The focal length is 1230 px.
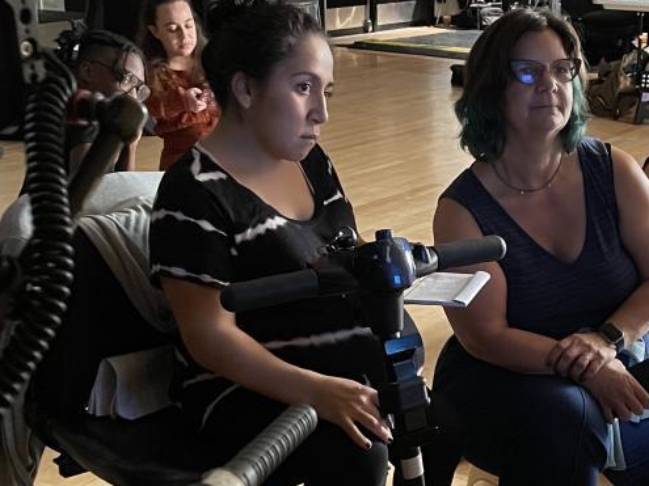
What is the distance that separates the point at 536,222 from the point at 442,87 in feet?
20.5

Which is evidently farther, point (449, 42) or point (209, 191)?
point (449, 42)

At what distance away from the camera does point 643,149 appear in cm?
641

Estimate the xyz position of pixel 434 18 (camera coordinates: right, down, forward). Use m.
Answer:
(1.06, -2.14, 11.81)

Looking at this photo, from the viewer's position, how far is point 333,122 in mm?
7153

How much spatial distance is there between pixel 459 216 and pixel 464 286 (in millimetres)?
851

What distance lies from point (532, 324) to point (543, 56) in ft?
1.58

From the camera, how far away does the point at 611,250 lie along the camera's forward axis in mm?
2217

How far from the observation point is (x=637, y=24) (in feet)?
26.5

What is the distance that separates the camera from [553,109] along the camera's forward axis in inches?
86.5

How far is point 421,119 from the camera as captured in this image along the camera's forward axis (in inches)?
282

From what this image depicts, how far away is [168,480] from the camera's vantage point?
5.90 ft

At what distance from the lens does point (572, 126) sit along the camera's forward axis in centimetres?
225

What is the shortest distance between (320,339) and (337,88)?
20.9ft

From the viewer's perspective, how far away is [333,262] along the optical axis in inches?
53.1

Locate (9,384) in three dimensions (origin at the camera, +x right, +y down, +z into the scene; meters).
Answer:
(-0.20, 0.09, 0.81)

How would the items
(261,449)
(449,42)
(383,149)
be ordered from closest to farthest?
(261,449), (383,149), (449,42)

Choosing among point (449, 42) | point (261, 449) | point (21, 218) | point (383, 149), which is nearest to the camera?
point (261, 449)

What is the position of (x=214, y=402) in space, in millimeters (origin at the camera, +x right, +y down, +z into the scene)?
(-165, 244, 1906)

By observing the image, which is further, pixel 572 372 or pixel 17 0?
pixel 572 372

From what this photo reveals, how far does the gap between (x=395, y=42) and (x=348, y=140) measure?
4.16 m

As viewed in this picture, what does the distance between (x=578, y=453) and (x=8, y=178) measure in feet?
13.9
